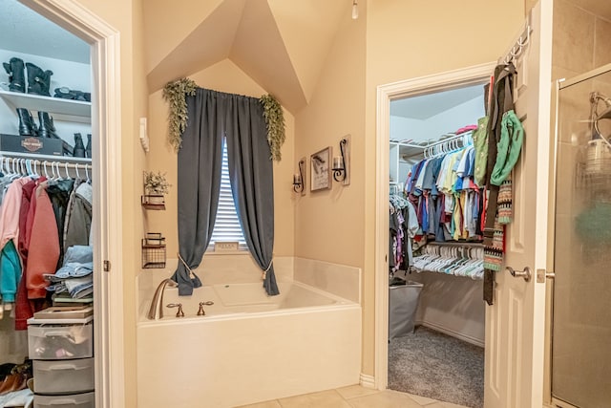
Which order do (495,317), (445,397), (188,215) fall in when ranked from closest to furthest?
(495,317)
(445,397)
(188,215)

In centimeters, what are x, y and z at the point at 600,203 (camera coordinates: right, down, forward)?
(169, -1, 183)

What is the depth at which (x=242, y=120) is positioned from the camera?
322cm

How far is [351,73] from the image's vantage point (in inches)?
96.0

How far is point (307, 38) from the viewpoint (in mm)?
2668

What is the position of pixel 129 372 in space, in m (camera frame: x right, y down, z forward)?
(-0.93, 0.88, 1.68)

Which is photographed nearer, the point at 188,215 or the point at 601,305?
the point at 601,305

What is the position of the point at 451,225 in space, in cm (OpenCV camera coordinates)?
(130, 20, 285)

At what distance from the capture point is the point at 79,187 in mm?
2213

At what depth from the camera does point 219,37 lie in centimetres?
275

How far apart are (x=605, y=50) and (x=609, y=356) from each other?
189 cm

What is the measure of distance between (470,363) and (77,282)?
2.86 metres

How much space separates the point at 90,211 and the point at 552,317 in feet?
10.0

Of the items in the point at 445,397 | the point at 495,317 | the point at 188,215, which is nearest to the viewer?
the point at 495,317

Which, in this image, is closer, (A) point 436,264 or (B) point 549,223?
(B) point 549,223

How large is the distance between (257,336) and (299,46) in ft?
7.53

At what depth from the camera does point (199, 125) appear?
3.07 m

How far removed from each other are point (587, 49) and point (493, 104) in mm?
1044

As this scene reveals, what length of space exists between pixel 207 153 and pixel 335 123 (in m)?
1.29

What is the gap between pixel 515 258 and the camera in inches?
56.4

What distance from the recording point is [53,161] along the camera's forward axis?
2389 mm

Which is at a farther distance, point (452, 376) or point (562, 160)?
point (452, 376)

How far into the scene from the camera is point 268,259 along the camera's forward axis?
10.7 ft
